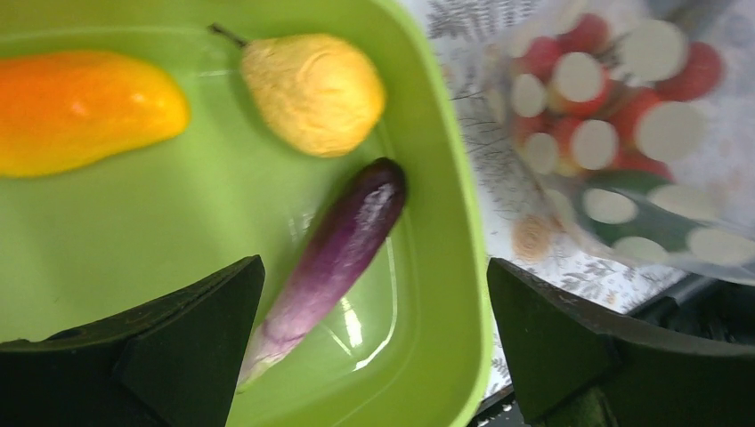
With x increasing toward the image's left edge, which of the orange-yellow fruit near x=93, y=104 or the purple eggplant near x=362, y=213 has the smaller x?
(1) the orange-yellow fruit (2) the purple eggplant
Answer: 2
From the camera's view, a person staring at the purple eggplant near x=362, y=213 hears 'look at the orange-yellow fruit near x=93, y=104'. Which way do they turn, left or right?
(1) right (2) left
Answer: 2
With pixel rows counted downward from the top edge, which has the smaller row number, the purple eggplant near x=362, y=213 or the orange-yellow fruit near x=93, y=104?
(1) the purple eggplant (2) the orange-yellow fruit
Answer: 2
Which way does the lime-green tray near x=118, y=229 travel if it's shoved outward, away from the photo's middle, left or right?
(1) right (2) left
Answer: 2
